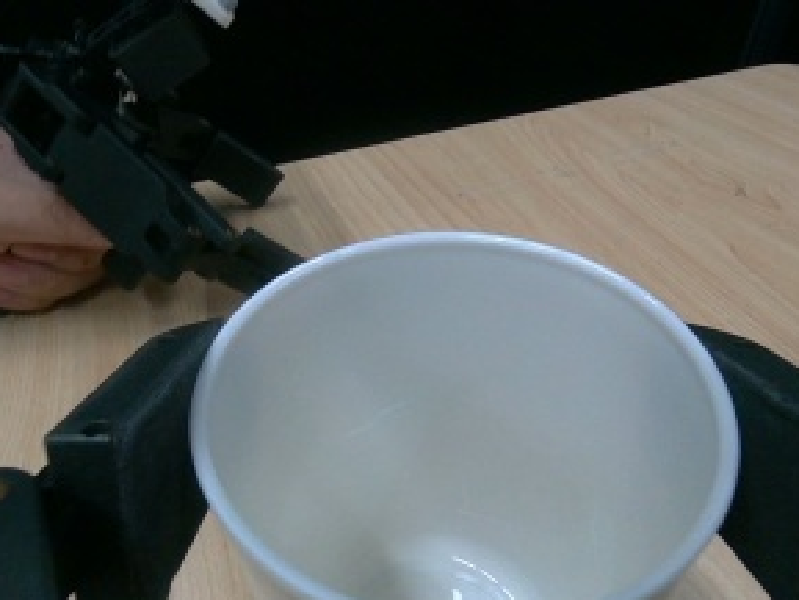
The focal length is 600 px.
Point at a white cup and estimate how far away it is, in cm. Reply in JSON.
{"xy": [463, 429], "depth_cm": 13.1}
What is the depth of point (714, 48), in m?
1.24
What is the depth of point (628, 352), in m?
0.09
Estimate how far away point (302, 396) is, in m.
0.11
